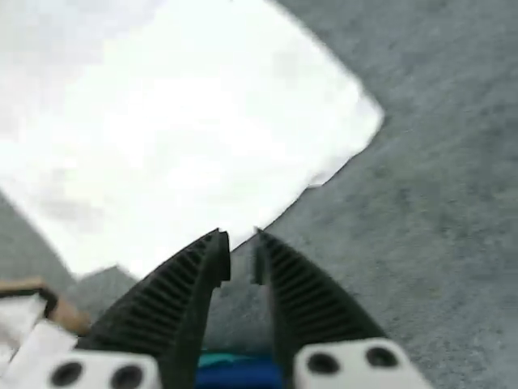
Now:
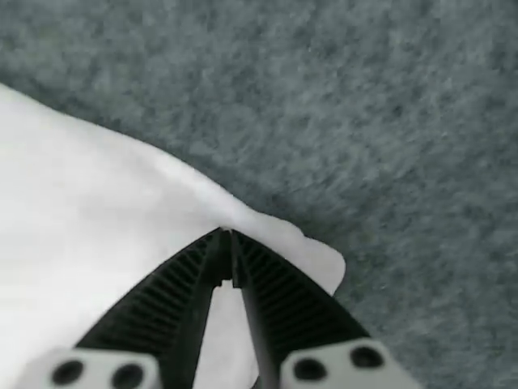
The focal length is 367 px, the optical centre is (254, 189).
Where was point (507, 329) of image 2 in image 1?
[481, 171]
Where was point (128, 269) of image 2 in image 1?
[260, 74]
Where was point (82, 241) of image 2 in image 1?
[237, 48]
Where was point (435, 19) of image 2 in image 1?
out of view
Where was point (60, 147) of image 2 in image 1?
out of view
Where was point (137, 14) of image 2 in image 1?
out of view
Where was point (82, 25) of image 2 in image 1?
out of view
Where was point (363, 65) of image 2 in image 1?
out of view
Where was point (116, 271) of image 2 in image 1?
[252, 75]
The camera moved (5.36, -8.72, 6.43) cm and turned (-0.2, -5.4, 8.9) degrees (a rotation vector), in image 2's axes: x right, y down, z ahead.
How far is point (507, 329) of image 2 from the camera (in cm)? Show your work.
In image 1: (481, 171)
Lens distortion: small
Without the rotation = (481, 171) rotated by (0.2, 5.4, -8.9) degrees = (526, 128)
Disparity in y = 128 - 329 = -201 px
Pixels from centre = 128 - 189 = -61 px
Depth = (focal length · move down - pixels from centre · move ahead) / disparity = (367 · (-8.72) - (-61) · 6.43) / (-201) = (-3200.24 - (-392.23)) / (-201) = -2808.01 / (-201) = 14.0 cm
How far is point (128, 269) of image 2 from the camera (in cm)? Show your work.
In image 1: (260, 74)
Lens distortion: small
Without the rotation = (260, 74) rotated by (0.2, 5.4, -8.9) degrees = (277, 70)
Disparity in y = 70 - 269 = -199 px
Pixels from centre = 70 - 189 = -119 px
Depth = (focal length · move down - pixels from centre · move ahead) / disparity = (367 · (-8.72) - (-119) · 6.43) / (-199) = (-3200.24 - (-765.17)) / (-199) = -2435.07 / (-199) = 12.2 cm
